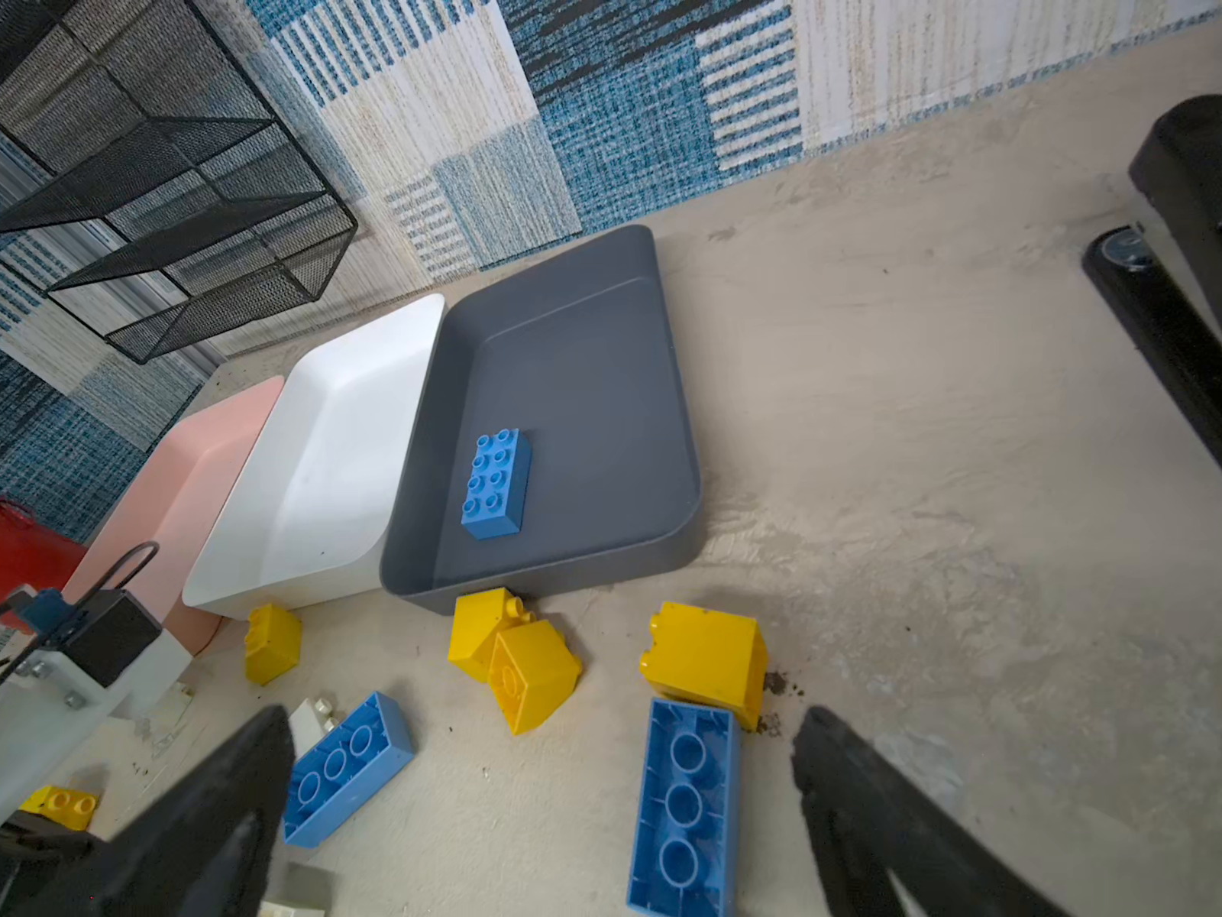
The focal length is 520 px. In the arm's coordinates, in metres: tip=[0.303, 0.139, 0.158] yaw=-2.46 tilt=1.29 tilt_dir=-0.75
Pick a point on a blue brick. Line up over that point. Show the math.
Blue brick: pixel (683, 861)
Where the gripper would land: (698, 866)
Offset right in the image ≈ -0.006 m
Offset up in the image ≈ 0.002 m
Image right, in the arm's axes = (cos(yaw), sin(yaw)) = (cos(-2.46), sin(-2.46)) = (-0.777, -0.630)
Image up, in the arm's axes = (-sin(yaw), cos(yaw)) = (0.630, -0.777)
Move = offset right * image right + offset up * image up = -0.006 * (-0.777, -0.630) + 0.002 * (0.630, -0.777) = (0.006, 0.002) m
Target = tip + move = (0.303, 0.139) + (0.006, 0.002) = (0.309, 0.141) m
Distance to move = sqrt(0.006^2 + 0.002^2) = 0.006 m
Already lined up (within 0.02 m)? 0.006 < 0.02, so yes
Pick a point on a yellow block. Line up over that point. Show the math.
Yellow block: pixel (703, 663)
Where the gripper would land: (698, 866)
Offset right in the image ≈ 0.018 m
Offset up in the image ≈ 0.057 m
Image right, in the arm's axes = (cos(yaw), sin(yaw)) = (cos(-2.46), sin(-2.46)) = (-0.777, -0.630)
Image up, in the arm's axes = (-sin(yaw), cos(yaw)) = (0.630, -0.777)
Move = offset right * image right + offset up * image up = 0.018 * (-0.777, -0.630) + 0.057 * (0.630, -0.777) = (0.022, -0.056) m
Target = tip + move = (0.303, 0.139) + (0.022, -0.056) = (0.325, 0.083) m
Distance to move = sqrt(0.022^2 + (-0.056)^2) = 0.060 m
Already lined up (within 0.02 m)? 0.060 >= 0.02, so no
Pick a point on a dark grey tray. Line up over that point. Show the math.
Dark grey tray: pixel (556, 351)
Where the gripper would land: (698, 866)
Offset right in the image ≈ -0.045 m
Offset up in the image ≈ 0.315 m
Image right, in the arm's axes = (cos(yaw), sin(yaw)) = (cos(-2.46), sin(-2.46)) = (-0.777, -0.630)
Image up, in the arm's axes = (-sin(yaw), cos(yaw)) = (0.630, -0.777)
Move = offset right * image right + offset up * image up = -0.045 * (-0.777, -0.630) + 0.315 * (0.630, -0.777) = (0.233, -0.216) m
Target = tip + move = (0.303, 0.139) + (0.233, -0.216) = (0.536, -0.077) m
Distance to move = sqrt(0.233^2 + (-0.216)^2) = 0.318 m
Already lined up (within 0.02 m)? 0.318 >= 0.02, so no
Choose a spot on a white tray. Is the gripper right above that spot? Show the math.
White tray: pixel (296, 539)
Where the gripper would land: (698, 866)
Offset right in the image ≈ -0.279 m
Offset up in the image ≈ 0.220 m
Image right, in the arm's axes = (cos(yaw), sin(yaw)) = (cos(-2.46), sin(-2.46)) = (-0.777, -0.630)
Image up, in the arm's axes = (-sin(yaw), cos(yaw)) = (0.630, -0.777)
Move = offset right * image right + offset up * image up = -0.279 * (-0.777, -0.630) + 0.220 * (0.630, -0.777) = (0.355, 0.005) m
Target = tip + move = (0.303, 0.139) + (0.355, 0.005) = (0.658, 0.144) m
Distance to move = sqrt(0.355^2 + 0.005^2) = 0.355 m
Lined up (within 0.02 m)? 0.355 >= 0.02, so no
